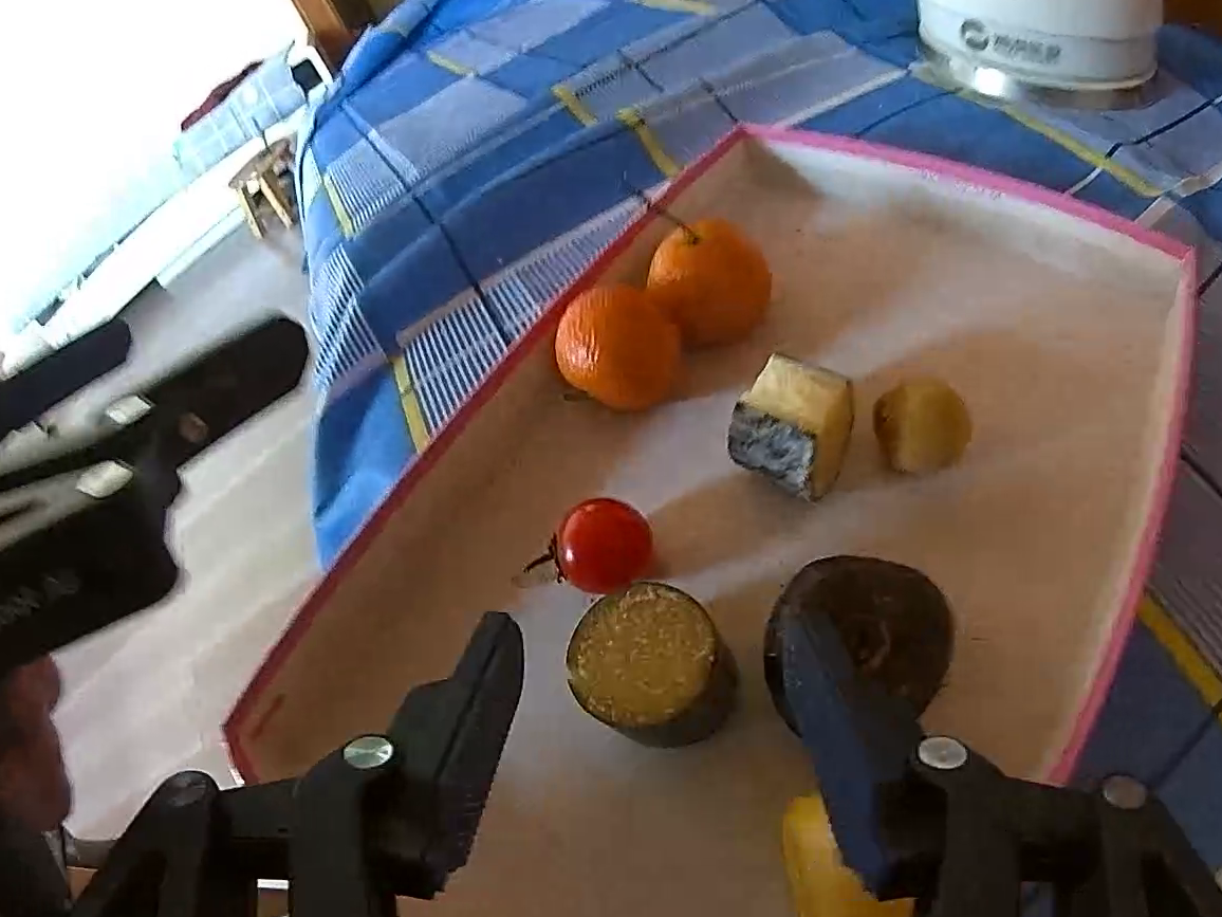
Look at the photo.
The physical width of the round fruit seen at (616, 347) comes out to 3.9 centimeters.
Weighing the cloth seen at (581, 46) against the round fruit seen at (616, 347) for camera distance, the nearer is the round fruit.
